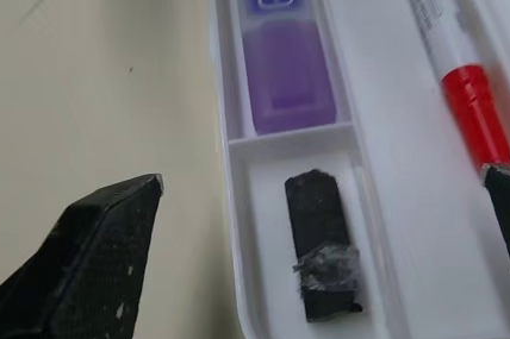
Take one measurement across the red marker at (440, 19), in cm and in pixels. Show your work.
True size ≈ 1.3 cm
Edges: (420, 27), (458, 13)
Apparent size = √((458 − 420)² + (27 − 13)²) = 40 px
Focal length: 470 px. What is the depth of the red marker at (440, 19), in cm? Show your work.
Depth = focal length × true size ÷ apparent size = 470 × 1.3 ÷ 40 = 15.3 cm
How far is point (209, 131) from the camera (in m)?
0.152
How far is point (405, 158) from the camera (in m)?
0.144
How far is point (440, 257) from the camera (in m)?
0.130
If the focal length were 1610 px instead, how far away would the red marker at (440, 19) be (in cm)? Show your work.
Depth = focal length × true size ÷ apparent size = 1610 × 1.3 ÷ 40 = 52.3 cm
